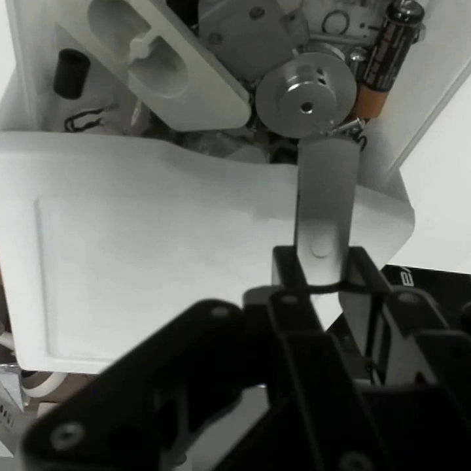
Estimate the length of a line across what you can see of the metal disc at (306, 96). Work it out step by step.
True size ≈ 4.2 cm
Opposite edges: (262, 123), (350, 70)
Size in the image = sqrt((350 - 262)^2 + (123 - 70)^2) = 103 px
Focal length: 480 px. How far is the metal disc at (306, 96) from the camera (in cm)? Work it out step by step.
Distance from the camera = focal length * true size / size in the image = 480 * 4.2 / 103 = 19.6 cm
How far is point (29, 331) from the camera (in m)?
0.27
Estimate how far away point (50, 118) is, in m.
0.20
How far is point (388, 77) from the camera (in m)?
0.19
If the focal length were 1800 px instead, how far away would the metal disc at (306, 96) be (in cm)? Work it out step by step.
Distance from the camera = focal length * true size / size in the image = 1800 * 4.2 / 103 = 73.4 cm
